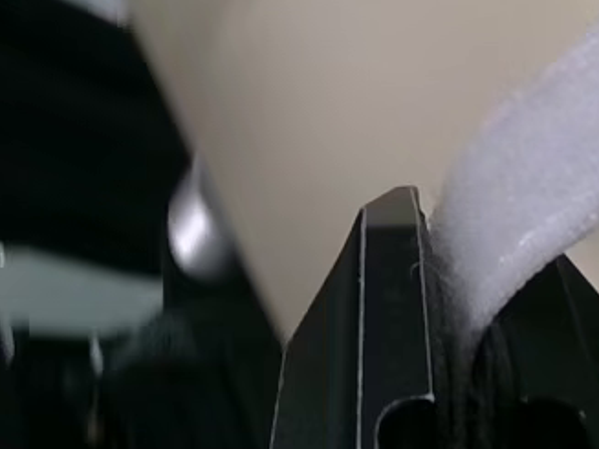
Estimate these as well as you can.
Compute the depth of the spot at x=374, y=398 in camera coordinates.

Approximately 6.2 centimeters.

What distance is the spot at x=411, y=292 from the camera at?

It's roughly 6.8 centimeters from the lens.

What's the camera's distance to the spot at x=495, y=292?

6.8 centimeters, roughly.

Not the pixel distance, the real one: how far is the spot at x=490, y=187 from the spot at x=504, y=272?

Roughly 0.9 centimeters.

